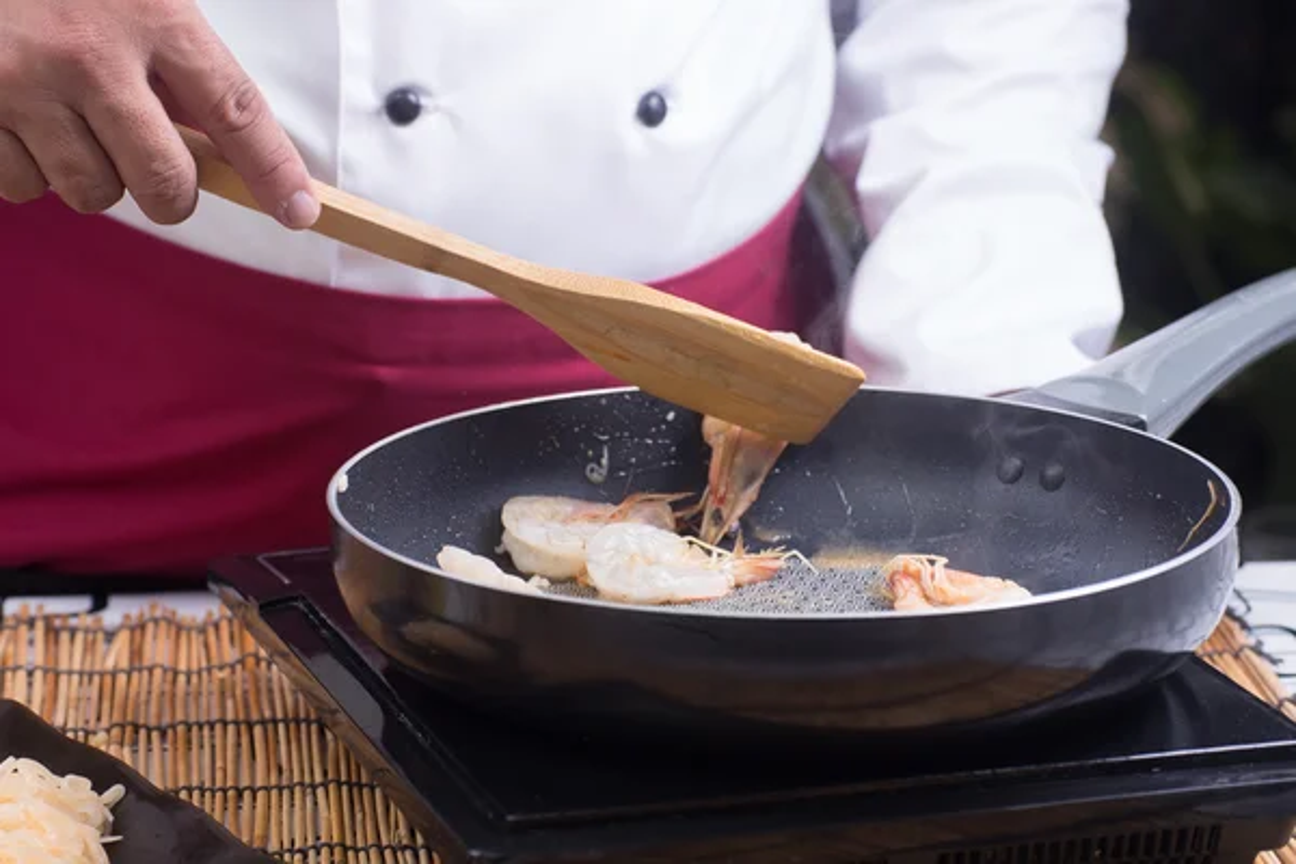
> Longest side of the pan rim — how long (centimeters)?
approximately 26.0 cm
> Any idea how far the wooden spatula at pixel (601,316) is from the pan rim at pixel (793,618) (centimeters)?
approximately 19.2 cm
> In this image, which is closer: the wooden spatula or the pan rim?
the pan rim
